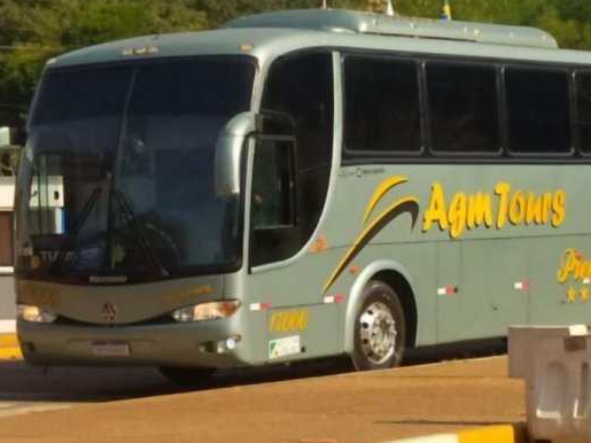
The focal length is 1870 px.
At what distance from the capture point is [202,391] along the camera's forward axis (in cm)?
1657

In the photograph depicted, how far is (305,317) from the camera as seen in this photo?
17.8 m

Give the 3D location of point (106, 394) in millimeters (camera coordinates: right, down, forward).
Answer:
(-1890, 1724, 18666)

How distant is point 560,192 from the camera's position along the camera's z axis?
21127mm

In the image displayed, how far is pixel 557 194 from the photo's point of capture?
2106 cm

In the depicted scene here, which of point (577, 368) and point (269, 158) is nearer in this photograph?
point (577, 368)

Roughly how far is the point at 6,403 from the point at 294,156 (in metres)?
3.57

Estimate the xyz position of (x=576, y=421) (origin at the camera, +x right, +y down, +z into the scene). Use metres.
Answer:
(1.90, 1.35, 12.61)

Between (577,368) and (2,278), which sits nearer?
(577,368)

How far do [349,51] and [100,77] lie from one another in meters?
2.51

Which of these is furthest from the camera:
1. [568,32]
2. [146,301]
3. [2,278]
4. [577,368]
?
[568,32]

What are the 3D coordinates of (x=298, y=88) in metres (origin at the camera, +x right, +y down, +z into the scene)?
(0.03, -1.27, 17.89)

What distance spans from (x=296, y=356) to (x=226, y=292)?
1212mm

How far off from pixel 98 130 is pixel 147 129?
566 mm

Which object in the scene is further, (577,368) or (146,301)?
(146,301)

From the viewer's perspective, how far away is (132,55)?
59.3 ft

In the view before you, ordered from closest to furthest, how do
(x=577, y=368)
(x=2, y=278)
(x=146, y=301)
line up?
(x=577, y=368), (x=146, y=301), (x=2, y=278)

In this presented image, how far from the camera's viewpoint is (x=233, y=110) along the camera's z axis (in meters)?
17.1

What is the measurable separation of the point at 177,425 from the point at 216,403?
142 centimetres

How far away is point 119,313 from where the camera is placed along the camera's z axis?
1716 cm

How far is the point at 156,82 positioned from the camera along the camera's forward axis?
17.7 meters

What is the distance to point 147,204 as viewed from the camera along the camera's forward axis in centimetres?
1723

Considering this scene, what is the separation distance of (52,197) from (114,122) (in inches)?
37.9
